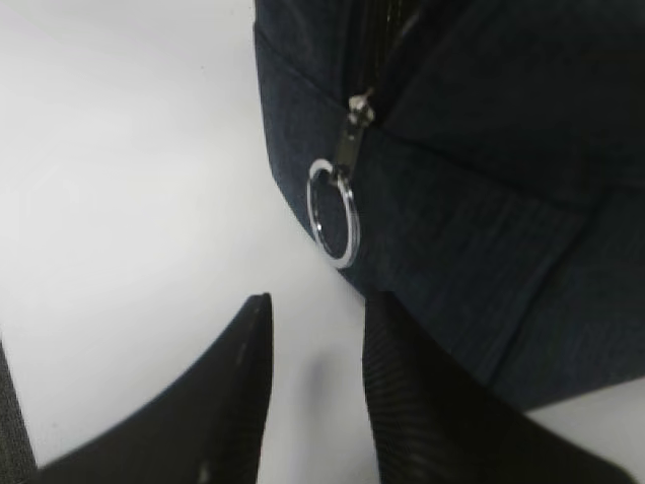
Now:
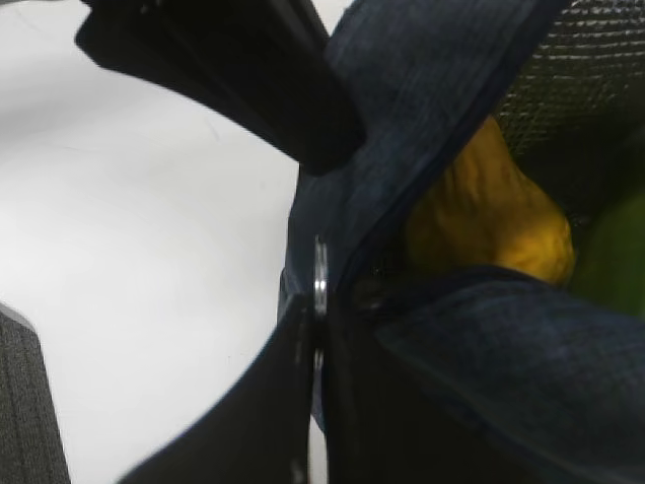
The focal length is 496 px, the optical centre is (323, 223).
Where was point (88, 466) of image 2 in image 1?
[28, 335]
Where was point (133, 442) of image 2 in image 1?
[85, 305]
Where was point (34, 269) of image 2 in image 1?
out of view
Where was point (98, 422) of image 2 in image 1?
[41, 286]
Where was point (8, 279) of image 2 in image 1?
out of view
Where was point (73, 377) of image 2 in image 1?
[8, 240]
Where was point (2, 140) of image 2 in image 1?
out of view
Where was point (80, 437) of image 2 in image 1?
[17, 304]
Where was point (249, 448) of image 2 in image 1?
on the gripper
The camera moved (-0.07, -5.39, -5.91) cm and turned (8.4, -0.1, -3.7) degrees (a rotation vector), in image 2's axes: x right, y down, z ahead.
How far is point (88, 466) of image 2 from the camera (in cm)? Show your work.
Match in image 1: (28, 335)
Lens distortion: small
With the camera's turn undone = (28, 335) rotated by (-8.4, 0.1, 3.7) degrees = (7, 394)
Disparity in x = 7 − 88 = -81 px
Pixels from centre = 7 − 323 = -316 px
Depth = (focal length × move right − pixels from centre × move ahead) / disparity = (496 × (-0.07) − (-316) × (-5.91)) / (-81) = (-34.72 − 1867.56) / (-81) = -1902.28 / (-81) = 23.5 cm
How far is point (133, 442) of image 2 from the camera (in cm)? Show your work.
Match in image 1: (85, 305)
Lens distortion: small
With the camera's turn undone = (85, 305) rotated by (-8.4, 0.1, 3.7) degrees = (71, 366)
Disparity in y = 366 − 442 = -76 px
Pixels from centre = 366 − 223 = 143 px
Depth = (focal length × move down − pixels from centre × move ahead) / disparity = (496 × (-5.39) − 143 × (-5.91)) / (-76) = (-2673.44 − (-845.13)) / (-76) = -1828.31 / (-76) = 24.1 cm
